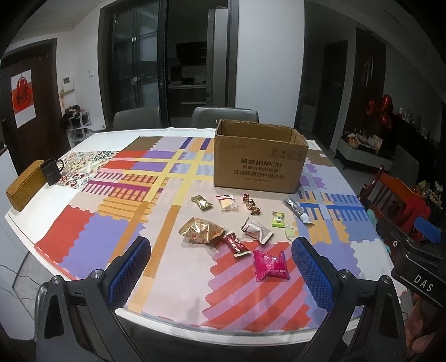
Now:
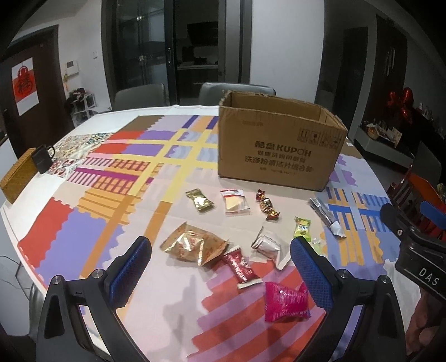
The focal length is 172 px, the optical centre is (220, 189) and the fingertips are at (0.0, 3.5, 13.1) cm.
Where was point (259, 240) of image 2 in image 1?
[246, 224]
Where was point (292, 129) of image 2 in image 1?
[266, 149]
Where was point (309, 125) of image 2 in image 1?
[278, 145]
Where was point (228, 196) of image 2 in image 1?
[222, 199]
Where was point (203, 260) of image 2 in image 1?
[209, 238]
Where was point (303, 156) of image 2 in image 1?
[276, 168]
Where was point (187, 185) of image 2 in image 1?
[191, 192]
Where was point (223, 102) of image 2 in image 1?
[217, 131]
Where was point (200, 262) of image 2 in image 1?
[207, 239]
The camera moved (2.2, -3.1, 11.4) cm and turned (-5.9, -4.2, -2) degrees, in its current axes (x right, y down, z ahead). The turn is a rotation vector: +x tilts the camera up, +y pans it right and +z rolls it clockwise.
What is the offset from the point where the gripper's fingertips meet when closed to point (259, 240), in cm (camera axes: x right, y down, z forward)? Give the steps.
In image 1: (246, 224)
Lens distortion: small
With the camera's turn undone = (246, 224) rotated by (5.9, 4.2, 2) degrees = (258, 207)
Parallax in y = 207 - 240 = -33 px
Pixels from centre = 207 - 189 = 18 px
Depth = (focal length * move down - pixels from centre * move ahead) / parallax = (172 * (-3.1) - 18 * 11.4) / (-33) = (-533.2 - 205.2) / (-33) = -738.4 / (-33) = 22.4 cm
Right of the camera ~ 5.2 cm
Down from the camera ~ 6.9 cm
Offset = (right, down, depth) - fingertips = (5.2, 6.9, 22.4) - (0.0, 3.5, 13.1) = (5.2, 3.4, 9.3) cm
Between the fingers? no
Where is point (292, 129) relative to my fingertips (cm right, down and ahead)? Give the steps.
In image 1: (266, 149)
Lens distortion: too large to triangulate
Depth ~ 25.1 cm
Right of the camera ~ 11.6 cm
Down from the camera ~ -9.7 cm
Offset = (right, down, depth) - fingertips = (11.6, -9.7, 25.1) - (0.0, 3.5, 13.1) = (11.6, -13.2, 12.0) cm
Between the fingers? no
